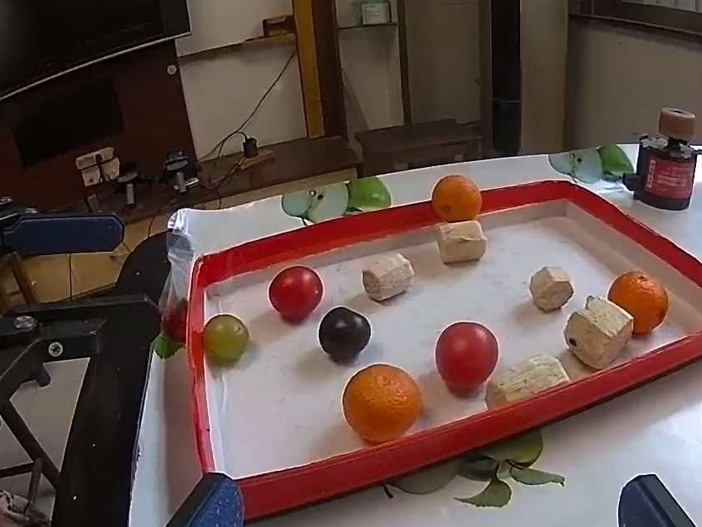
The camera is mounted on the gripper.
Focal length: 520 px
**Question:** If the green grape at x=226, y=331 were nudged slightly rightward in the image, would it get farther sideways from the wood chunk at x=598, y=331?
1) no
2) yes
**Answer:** 1)

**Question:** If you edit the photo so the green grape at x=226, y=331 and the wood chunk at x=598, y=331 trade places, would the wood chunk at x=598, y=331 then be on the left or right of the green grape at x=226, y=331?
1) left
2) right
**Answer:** 1)

